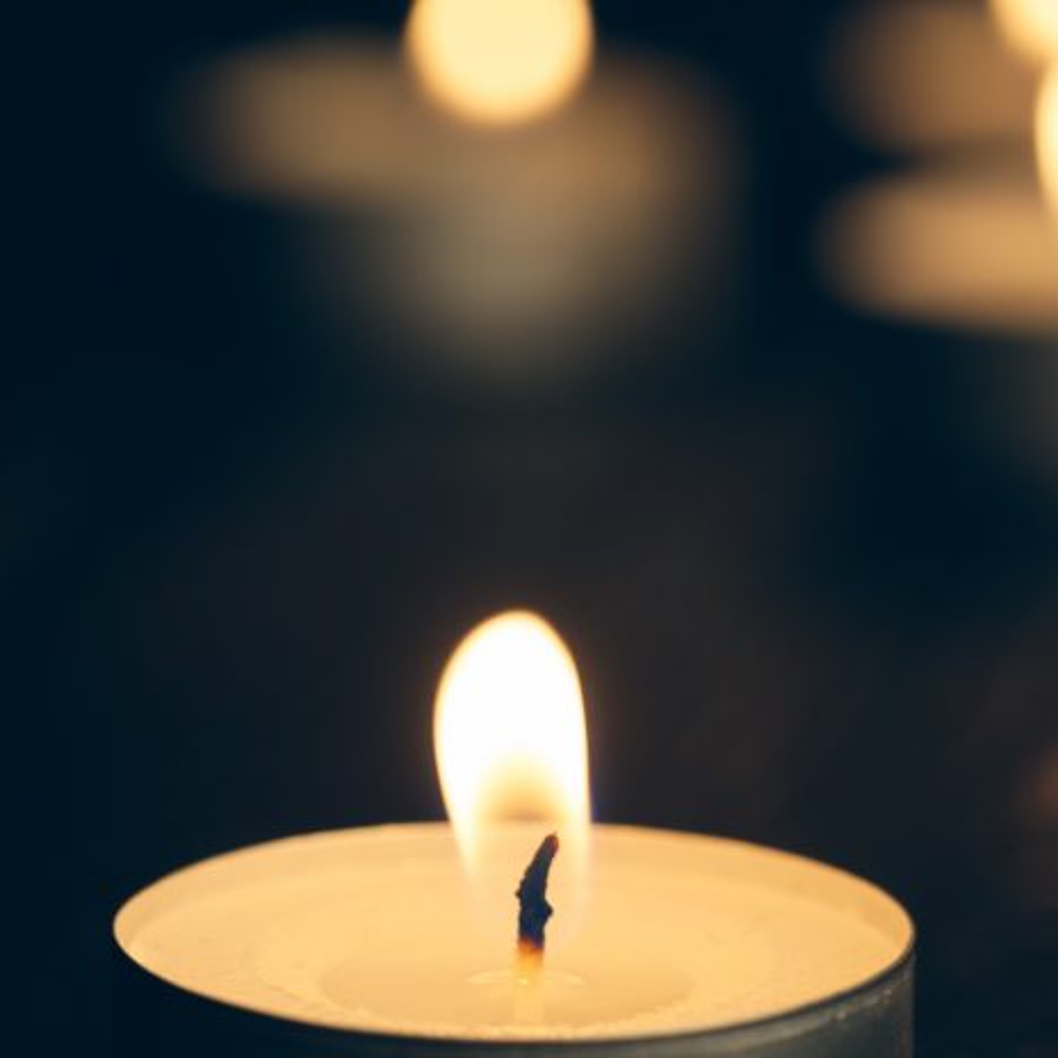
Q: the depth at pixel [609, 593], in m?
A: Estimated at 0.373 m.
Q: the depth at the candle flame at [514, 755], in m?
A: Estimated at 0.254 m.
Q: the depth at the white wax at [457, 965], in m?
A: Estimated at 0.242 m.
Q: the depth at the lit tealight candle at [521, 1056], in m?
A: Estimated at 0.219 m.
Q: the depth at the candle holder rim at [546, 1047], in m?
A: Estimated at 0.219 m.
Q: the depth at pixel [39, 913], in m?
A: Estimated at 0.281 m.
